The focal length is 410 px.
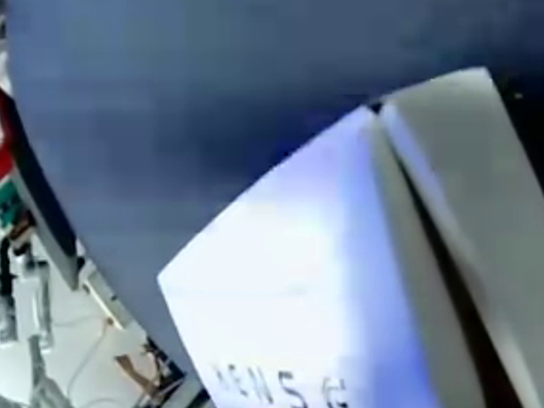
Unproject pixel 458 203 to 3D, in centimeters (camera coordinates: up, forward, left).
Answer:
(0.1, 6.6, -3.3)

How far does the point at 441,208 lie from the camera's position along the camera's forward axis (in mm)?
66

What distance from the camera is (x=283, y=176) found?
9.3cm

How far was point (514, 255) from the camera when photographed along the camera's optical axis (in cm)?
6.9

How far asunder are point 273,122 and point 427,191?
3.56 inches

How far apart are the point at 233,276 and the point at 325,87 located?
0.065 meters

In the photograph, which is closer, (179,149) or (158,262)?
(179,149)

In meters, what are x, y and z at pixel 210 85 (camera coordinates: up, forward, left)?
(0.051, 0.167, 0.029)

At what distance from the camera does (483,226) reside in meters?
0.068

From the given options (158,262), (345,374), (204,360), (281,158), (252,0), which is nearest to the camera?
(345,374)

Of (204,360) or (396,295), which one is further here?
(204,360)

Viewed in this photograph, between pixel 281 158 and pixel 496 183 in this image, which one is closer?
pixel 496 183

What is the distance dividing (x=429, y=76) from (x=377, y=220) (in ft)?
0.164

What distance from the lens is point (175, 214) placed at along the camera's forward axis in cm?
26.3

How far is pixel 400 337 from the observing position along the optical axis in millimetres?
67

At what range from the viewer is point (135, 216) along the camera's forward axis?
1.111 feet

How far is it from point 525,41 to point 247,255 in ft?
0.300

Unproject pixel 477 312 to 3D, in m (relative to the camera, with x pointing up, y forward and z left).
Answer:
(-0.020, 0.068, -0.039)

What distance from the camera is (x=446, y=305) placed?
67mm

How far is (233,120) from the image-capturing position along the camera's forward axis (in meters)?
0.167

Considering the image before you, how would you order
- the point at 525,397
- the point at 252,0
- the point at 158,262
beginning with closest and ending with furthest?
the point at 525,397 < the point at 252,0 < the point at 158,262

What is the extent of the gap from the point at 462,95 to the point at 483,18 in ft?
0.075
